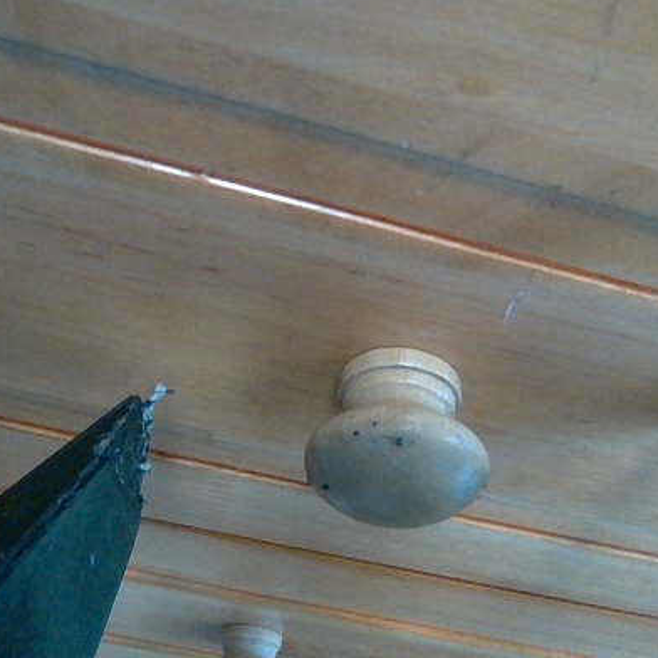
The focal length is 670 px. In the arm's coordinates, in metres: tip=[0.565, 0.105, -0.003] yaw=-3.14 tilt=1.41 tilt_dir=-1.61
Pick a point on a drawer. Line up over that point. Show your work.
Drawer: at (323, 239)
Going straight down, the gripper lands at: (409, 412)
Error right in the picture: about -0.019 m
Error up in the picture: about 0.005 m
Picture right, in the arm's axes = (cos(yaw), sin(yaw)) = (cos(-3.14), sin(-3.14)) = (-1.000, -0.002)
Picture up, in the arm's axes = (-sin(yaw), cos(yaw)) = (0.002, -1.000)
Move = error right * picture right + error up * picture up = -0.019 * (-1.000, -0.002) + 0.005 * (0.002, -1.000) = (0.019, -0.005) m
New position = tip + move = (0.565, 0.105) + (0.019, -0.005) = (0.584, 0.100) m
Length of the move = sqrt(0.019^2 + (-0.005)^2) = 0.01965 m
Lined up before the move (within 0.02 m)? 0.01965 < 0.02, so yes
